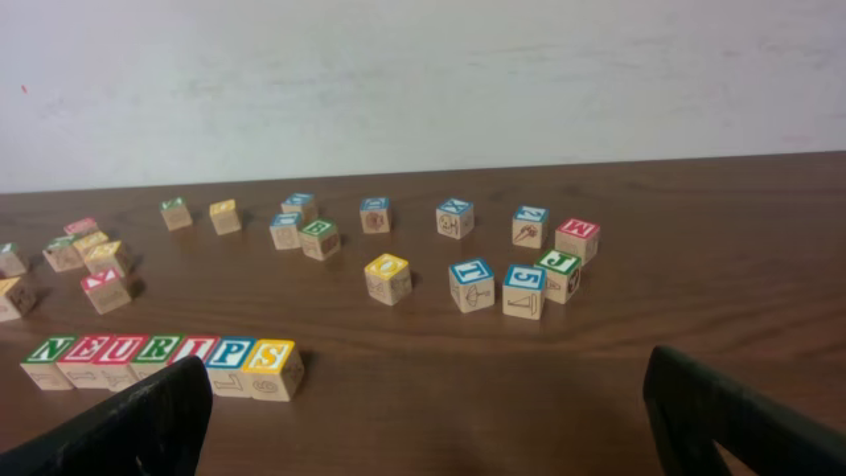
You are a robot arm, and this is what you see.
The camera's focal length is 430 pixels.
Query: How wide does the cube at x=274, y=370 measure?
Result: 0.042 metres
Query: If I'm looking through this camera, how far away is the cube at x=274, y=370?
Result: 0.287 metres
